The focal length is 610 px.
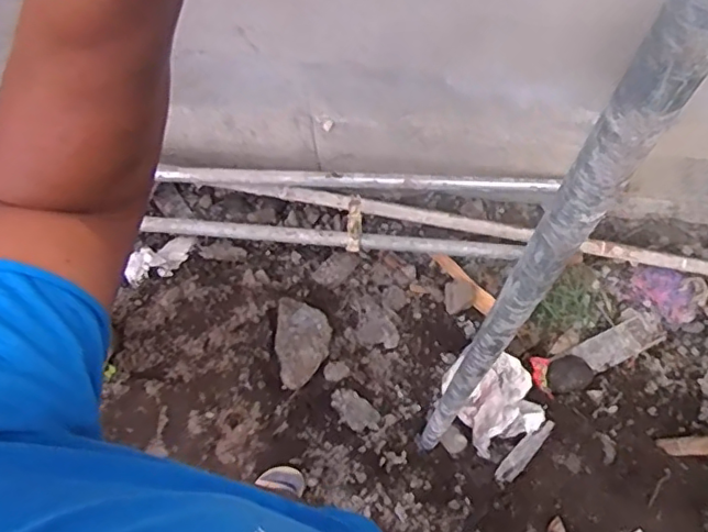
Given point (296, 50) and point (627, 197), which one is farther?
point (627, 197)

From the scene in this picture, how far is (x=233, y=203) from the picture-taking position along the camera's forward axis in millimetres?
2068

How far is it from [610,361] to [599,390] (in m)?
0.143

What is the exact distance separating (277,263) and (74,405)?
1633 millimetres

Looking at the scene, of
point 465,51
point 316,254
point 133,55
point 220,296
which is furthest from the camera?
point 316,254

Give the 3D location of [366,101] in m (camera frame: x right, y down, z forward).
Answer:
(0.036, -0.467, 1.745)

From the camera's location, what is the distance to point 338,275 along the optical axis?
196.4cm

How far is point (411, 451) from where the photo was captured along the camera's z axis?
1642 millimetres

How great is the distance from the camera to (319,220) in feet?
6.942

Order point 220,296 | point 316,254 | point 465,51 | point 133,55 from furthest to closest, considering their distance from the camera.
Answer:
point 316,254 → point 220,296 → point 465,51 → point 133,55

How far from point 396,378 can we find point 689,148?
3.497 feet

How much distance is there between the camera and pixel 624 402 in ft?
6.066

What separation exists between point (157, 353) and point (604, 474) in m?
1.252

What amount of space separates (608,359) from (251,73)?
4.552ft

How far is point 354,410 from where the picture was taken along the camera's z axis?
161.4cm

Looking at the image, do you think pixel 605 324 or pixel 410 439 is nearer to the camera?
pixel 410 439

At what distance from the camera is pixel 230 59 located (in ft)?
5.193

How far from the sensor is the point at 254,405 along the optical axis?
1.550m

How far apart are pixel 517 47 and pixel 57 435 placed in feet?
4.864

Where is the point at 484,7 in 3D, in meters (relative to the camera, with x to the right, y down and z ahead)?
(0.304, -0.605, 1.435)

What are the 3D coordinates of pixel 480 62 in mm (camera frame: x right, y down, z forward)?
(326, -523, 1577)

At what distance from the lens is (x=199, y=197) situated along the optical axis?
80.53 inches
